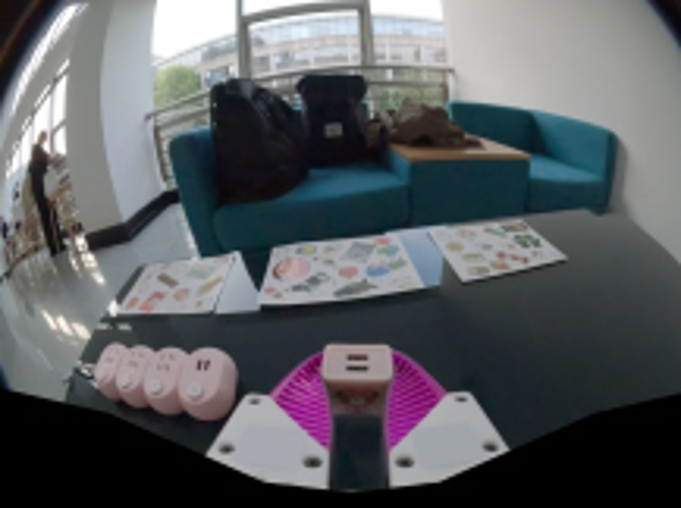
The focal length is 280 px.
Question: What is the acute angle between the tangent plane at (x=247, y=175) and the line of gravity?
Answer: 0°

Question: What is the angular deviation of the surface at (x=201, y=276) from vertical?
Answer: 90°

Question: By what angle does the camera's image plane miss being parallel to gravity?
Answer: 31°

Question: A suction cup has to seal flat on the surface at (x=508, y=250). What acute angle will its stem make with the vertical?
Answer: 0°

